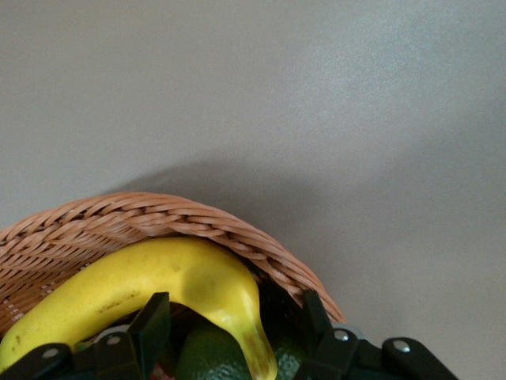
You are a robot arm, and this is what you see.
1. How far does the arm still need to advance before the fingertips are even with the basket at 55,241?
I'd say 1.0cm.
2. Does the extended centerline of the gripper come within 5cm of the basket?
nope
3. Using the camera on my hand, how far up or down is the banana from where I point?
I'd say 1.5cm up.
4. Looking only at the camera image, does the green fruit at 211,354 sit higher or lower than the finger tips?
The green fruit at 211,354 is lower in the camera image.
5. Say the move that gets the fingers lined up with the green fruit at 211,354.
1.2cm left and 2.4cm down should do it.
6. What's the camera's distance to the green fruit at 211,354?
The camera is 15.8cm from the green fruit at 211,354.
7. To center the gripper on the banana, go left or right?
Left, that's it.
